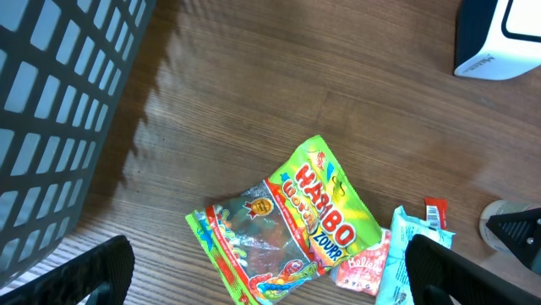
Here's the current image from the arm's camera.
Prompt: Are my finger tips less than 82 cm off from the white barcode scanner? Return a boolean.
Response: true

